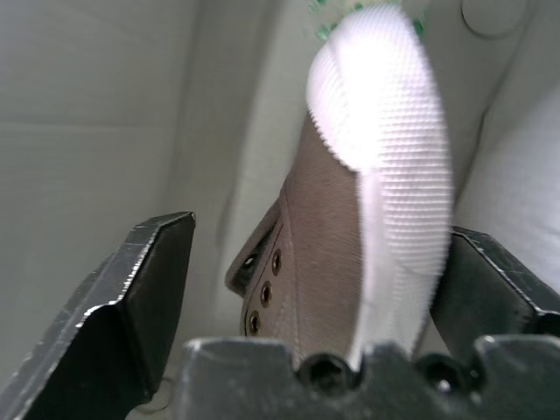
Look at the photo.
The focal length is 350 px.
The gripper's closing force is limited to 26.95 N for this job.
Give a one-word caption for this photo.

Footwear

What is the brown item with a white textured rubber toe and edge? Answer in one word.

Shoe

Distance, the spot at column 155, row 386 to the shoe @ column 350, row 227?

51 millimeters

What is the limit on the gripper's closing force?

The closing force is limited to 26.95 N.

Looking at this photo, what's the depth of the shoe @ column 350, row 227?

72 millimeters

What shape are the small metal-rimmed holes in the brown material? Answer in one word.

Round

